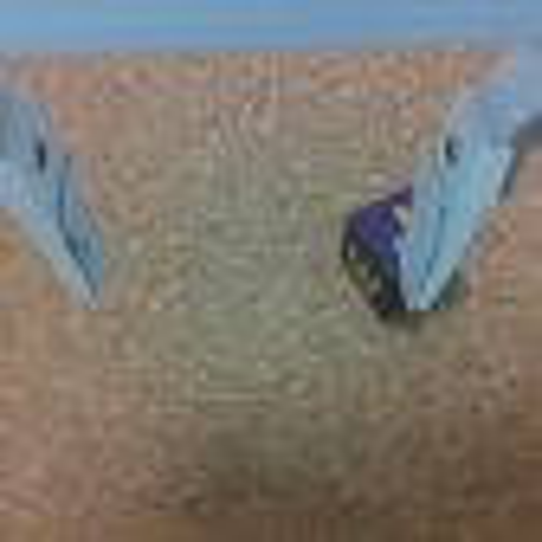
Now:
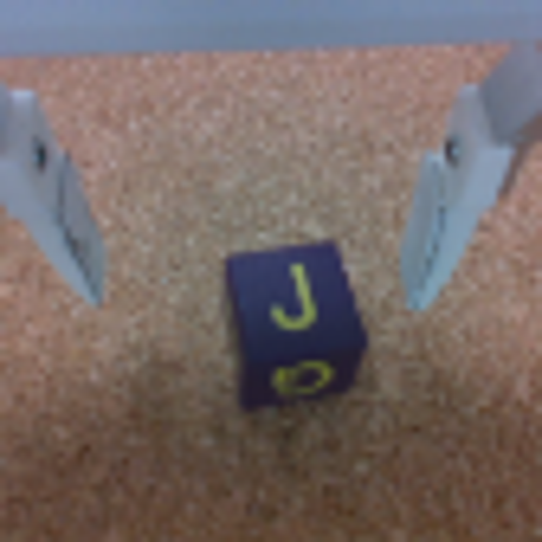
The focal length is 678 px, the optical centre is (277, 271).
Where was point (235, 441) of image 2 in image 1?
[386, 342]
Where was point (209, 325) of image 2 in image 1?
[334, 271]
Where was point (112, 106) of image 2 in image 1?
[190, 130]
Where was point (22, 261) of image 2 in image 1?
[182, 263]
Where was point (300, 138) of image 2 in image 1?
[340, 117]
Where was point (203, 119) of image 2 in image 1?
[262, 121]
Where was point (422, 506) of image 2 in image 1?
[524, 346]
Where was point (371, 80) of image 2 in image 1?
[374, 57]
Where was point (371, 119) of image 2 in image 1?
[386, 87]
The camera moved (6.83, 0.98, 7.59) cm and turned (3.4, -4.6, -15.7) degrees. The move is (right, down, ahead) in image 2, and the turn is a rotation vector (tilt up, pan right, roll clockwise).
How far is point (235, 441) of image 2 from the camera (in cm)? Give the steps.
Match in image 1: (386, 342)
Lens distortion: small
Without the rotation = (386, 342) rotated by (-3.4, 4.6, 15.7) degrees = (414, 419)
Disparity in x = 414 - 235 = 179 px
Pixels from centre = 414 - 277 = 137 px
Depth = (focal length · move right - pixels from centre · move ahead) / disparity = (678 · 6.83 - 137 · 7.59) / 179 = (4630.74 - 1039.83) / 179 = 3590.91 / 179 = 20.1 cm
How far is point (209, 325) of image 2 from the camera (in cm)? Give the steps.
Match in image 1: (334, 271)
Lens distortion: small
Without the rotation = (334, 271) rotated by (-3.4, 4.6, 15.7) degrees = (381, 334)
Disparity in x = 381 - 209 = 172 px
Pixels from centre = 381 - 277 = 104 px
Depth = (focal length · move right - pixels from centre · move ahead) / disparity = (678 · 6.83 - 104 · 7.59) / 172 = (4630.74 - 789.36) / 172 = 3841.38 / 172 = 22.3 cm
